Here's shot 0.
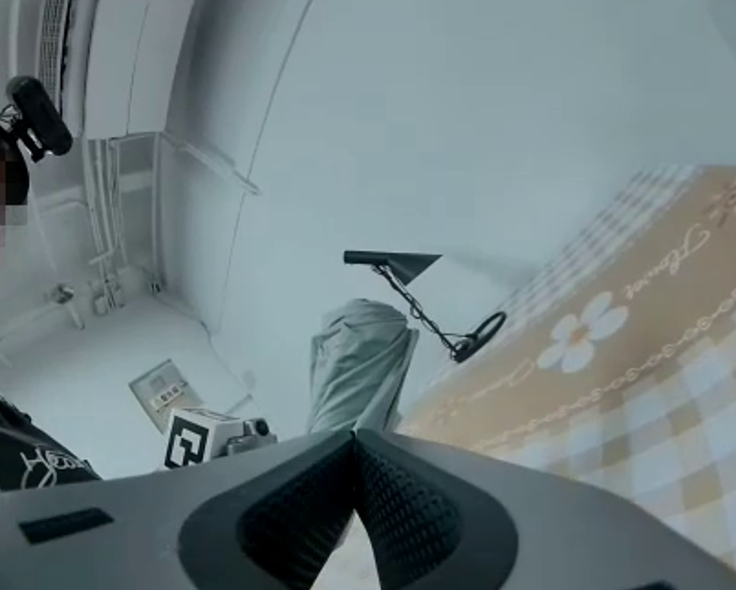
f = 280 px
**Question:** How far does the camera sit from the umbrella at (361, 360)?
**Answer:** 22.3 centimeters

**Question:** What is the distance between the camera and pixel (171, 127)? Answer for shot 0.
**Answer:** 164.6 centimeters

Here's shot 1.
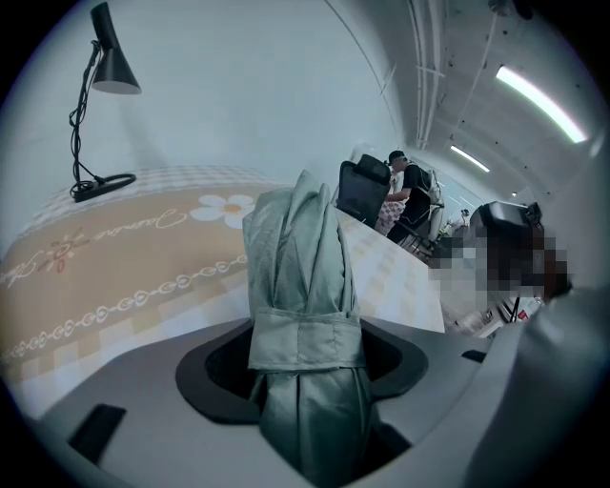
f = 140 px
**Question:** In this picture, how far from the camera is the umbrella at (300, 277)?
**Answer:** 9.6 centimeters

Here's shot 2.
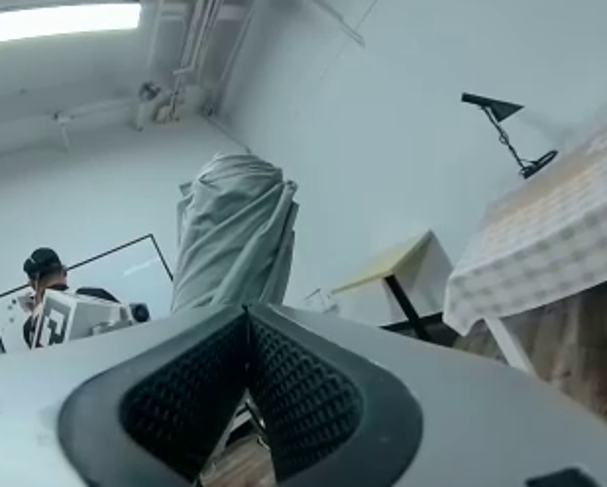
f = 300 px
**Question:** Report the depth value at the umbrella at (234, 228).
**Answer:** 19.3 centimeters

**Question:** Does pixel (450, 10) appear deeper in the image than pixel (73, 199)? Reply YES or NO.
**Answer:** NO

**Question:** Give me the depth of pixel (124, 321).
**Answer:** 24.8 centimeters

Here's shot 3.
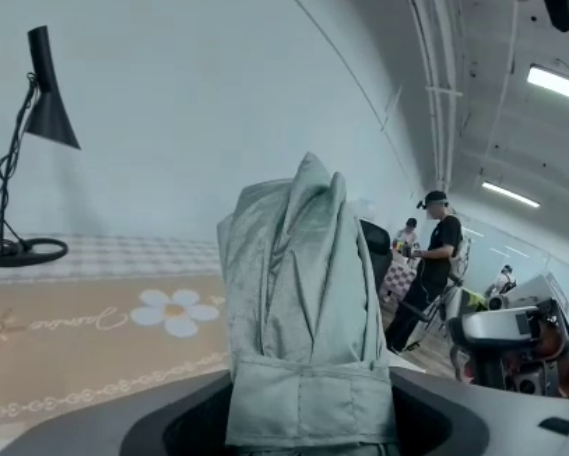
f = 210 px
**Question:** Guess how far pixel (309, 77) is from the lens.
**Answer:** 120.5 centimeters

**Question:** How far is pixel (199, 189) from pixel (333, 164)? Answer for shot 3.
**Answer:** 108.9 centimeters

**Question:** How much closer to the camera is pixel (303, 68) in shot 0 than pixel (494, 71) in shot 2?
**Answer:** 37.4 centimeters

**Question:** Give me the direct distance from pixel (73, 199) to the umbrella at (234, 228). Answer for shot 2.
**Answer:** 270.7 centimeters

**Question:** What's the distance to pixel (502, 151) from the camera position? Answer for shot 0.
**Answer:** 81.9 centimeters

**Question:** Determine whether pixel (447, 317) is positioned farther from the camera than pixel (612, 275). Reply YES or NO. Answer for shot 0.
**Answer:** YES

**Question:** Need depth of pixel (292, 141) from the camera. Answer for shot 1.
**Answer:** 93.4 centimeters

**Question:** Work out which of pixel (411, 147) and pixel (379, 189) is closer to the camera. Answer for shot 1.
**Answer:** pixel (379, 189)

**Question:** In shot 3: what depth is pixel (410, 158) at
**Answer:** 288.0 centimeters

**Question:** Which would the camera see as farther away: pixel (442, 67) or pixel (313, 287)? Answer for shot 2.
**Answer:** pixel (313, 287)

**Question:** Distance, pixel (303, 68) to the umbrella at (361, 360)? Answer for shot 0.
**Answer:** 136.3 centimeters

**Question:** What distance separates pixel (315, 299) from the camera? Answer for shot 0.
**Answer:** 155.9 centimeters

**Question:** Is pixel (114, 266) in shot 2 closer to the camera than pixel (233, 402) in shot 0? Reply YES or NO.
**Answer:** YES

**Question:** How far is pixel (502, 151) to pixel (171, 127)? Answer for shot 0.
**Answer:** 227.4 centimeters

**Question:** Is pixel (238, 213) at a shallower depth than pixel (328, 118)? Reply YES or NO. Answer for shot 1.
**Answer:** YES

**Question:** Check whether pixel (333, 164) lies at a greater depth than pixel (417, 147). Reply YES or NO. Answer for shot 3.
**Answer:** NO

